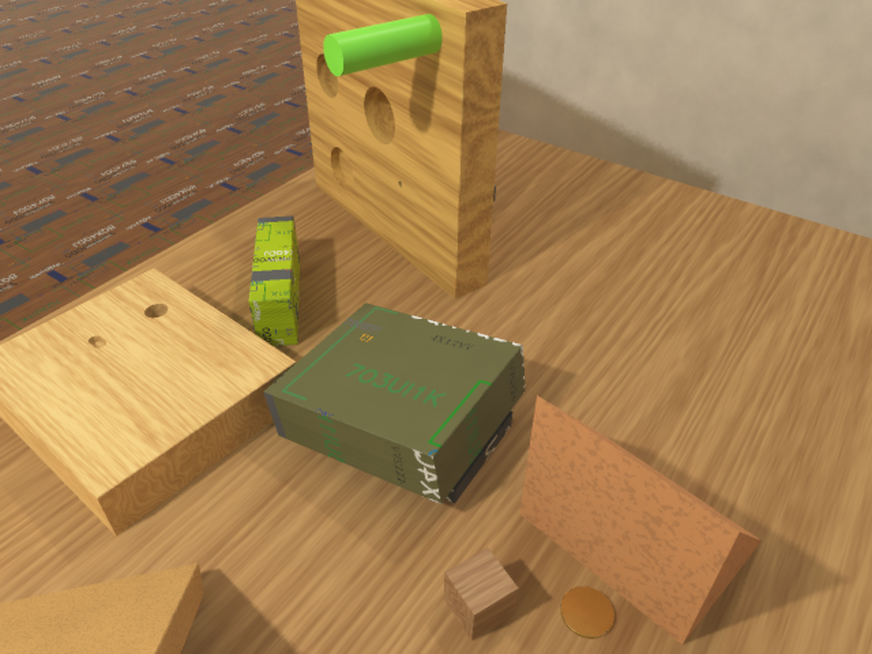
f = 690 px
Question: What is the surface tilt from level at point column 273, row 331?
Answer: 90°.

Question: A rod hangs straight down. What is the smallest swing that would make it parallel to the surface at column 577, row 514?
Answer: 0°.

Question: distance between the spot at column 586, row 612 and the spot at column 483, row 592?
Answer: 0.06 m.

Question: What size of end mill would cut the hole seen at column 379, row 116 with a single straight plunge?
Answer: 0.04 m.

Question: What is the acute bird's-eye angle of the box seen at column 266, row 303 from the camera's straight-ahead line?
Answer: 8°.

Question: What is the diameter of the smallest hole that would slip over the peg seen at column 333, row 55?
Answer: 0.02 m.

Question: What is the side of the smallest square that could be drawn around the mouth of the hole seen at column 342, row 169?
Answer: 0.04 m.

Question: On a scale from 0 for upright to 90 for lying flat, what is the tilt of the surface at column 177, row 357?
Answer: 90°.

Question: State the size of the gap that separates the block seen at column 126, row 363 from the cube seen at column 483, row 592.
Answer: 0.15 m.

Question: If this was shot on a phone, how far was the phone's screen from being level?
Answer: 50°.

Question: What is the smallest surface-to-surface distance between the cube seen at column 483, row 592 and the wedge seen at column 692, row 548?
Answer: 0.04 m.

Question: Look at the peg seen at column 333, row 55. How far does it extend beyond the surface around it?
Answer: 0.07 m.

